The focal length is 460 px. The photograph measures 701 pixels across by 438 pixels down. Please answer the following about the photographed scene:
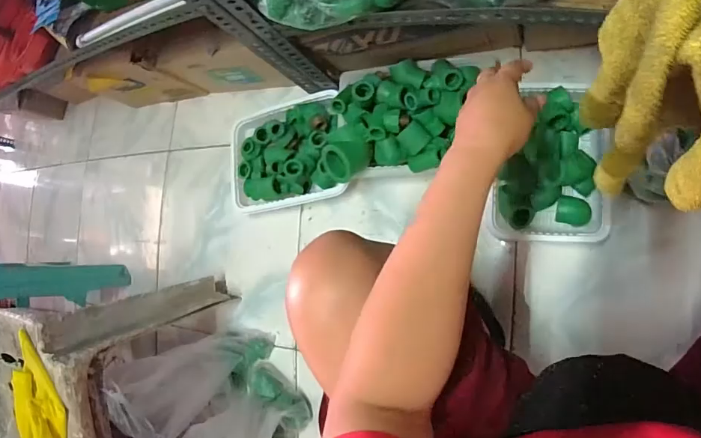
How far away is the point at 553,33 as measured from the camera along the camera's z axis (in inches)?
26.87

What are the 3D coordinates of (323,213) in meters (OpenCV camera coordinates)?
(-0.053, -0.010, 0.892)

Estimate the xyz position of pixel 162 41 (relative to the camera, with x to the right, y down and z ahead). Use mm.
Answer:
(-389, -342, 815)

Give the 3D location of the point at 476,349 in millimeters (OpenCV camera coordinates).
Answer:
(109, 117, 390)

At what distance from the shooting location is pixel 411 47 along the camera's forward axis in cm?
72.3

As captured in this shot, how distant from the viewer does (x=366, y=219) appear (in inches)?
33.66

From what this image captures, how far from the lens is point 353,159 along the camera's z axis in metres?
0.802

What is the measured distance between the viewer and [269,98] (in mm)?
971

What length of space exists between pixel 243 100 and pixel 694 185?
93.8cm

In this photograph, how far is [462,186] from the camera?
32.3 cm

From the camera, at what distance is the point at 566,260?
2.293 ft

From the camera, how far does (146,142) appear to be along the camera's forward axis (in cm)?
113.0

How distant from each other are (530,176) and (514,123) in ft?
1.222

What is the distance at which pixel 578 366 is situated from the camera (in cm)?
37.9
